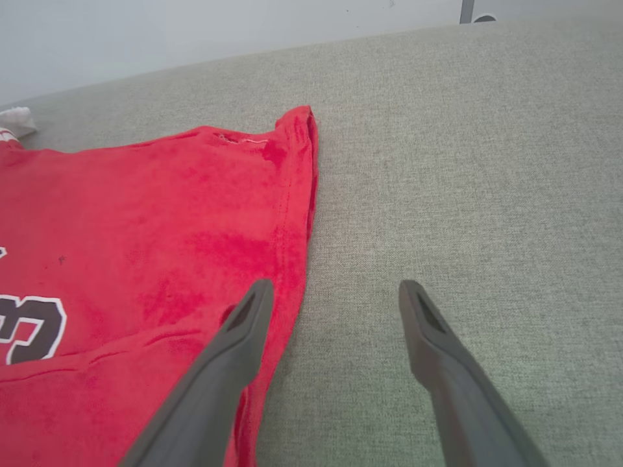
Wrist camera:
measured depth of the pale wall at (112,39): 0.53 m
the spot at (117,129) compared to the bottom hem at (297,215), nearer: the bottom hem at (297,215)
the spot at (52,407) observed depth: 0.16 m
measured depth of the spot at (189,50): 0.53 m
camera range to the spot at (164,183): 0.22 m
d(the bottom hem at (297,215), the pale wall at (112,39)): 0.55 m
